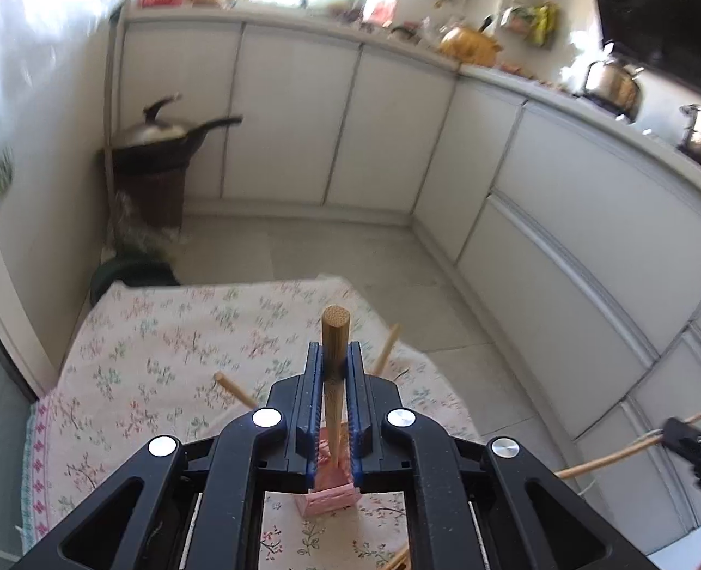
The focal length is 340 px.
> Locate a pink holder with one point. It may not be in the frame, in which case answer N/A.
(331,495)
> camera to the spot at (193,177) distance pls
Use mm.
1064
